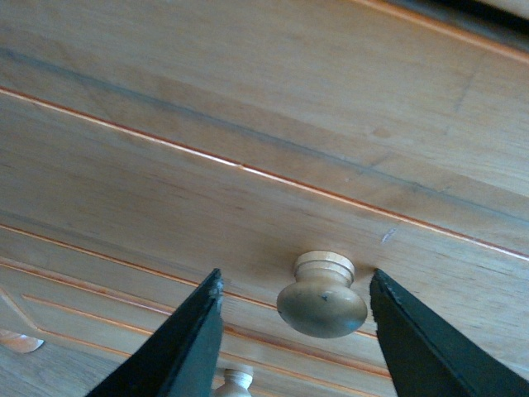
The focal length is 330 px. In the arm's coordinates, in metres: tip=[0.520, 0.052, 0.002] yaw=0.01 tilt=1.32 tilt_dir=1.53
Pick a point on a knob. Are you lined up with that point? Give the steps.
Knob: pixel (322, 302)
Where the gripper would land if lowered straight down: (290, 276)
Gap right in the image ≈ 0.005 m
Gap up in the image ≈ -0.013 m
Image right, in the arm's axes = (cos(yaw), sin(yaw)) = (cos(0.01), sin(0.01)) = (1.000, 0.010)
Image up, in the arm's axes = (-sin(yaw), cos(yaw)) = (-0.010, 1.000)
Move = gap right × image right + gap up × image up = 0.005 × (1.000, 0.010) + (-0.013) × (-0.010, 1.000) = (0.005, -0.013) m
Target = tip + move = (0.520, 0.052) + (0.005, -0.013) = (0.525, 0.039) m
Distance to move = √(0.005² + (-0.013)²) = 0.014 m
Lined up (within 0.02 m)? 0.014 < 0.02, so yes
